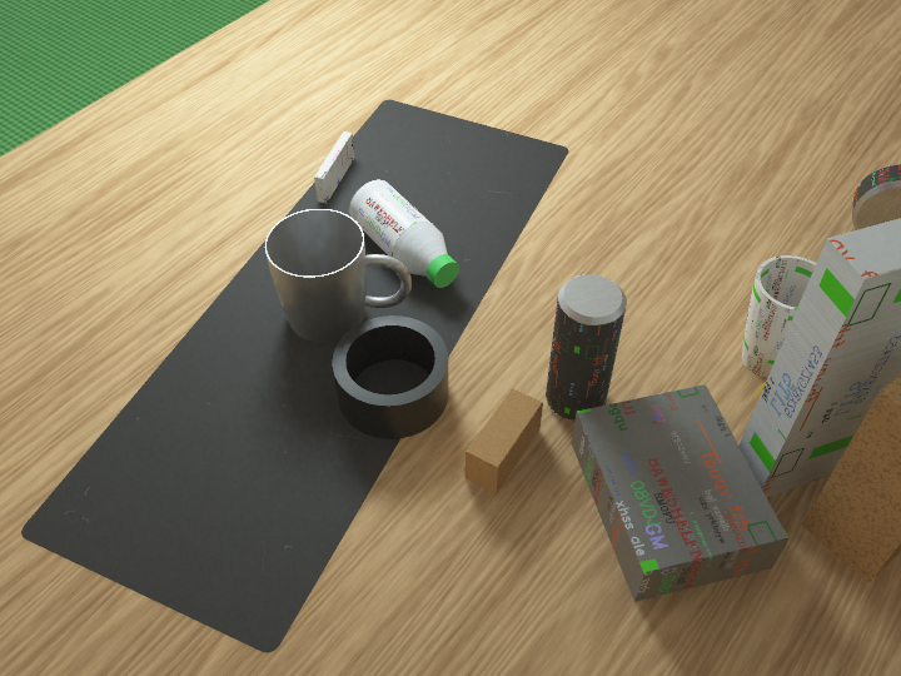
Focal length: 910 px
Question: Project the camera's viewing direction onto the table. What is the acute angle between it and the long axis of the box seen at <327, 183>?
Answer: 18°

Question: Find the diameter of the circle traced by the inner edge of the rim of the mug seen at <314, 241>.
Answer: 8.4 centimetres

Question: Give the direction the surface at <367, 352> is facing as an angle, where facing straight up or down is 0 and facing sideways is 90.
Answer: 90°

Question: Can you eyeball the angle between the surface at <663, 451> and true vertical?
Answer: 90°

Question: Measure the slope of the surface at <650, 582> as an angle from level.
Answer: 90°

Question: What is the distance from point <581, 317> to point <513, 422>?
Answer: 10.9 centimetres

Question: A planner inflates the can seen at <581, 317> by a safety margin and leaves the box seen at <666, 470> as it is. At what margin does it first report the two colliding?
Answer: 1.7 centimetres

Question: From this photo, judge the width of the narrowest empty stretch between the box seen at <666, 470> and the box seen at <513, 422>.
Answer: 2.9 centimetres

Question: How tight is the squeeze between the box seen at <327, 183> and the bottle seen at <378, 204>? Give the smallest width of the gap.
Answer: 5.2 centimetres

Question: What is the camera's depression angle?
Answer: 50°

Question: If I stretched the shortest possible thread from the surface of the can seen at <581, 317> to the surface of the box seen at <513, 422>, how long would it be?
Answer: 2.0 centimetres

